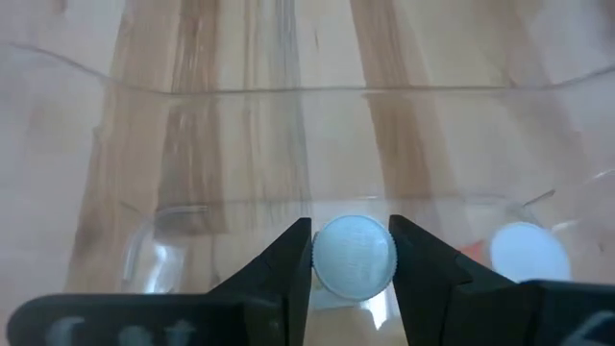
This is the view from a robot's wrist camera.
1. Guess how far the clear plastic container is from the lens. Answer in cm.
18.3 cm.
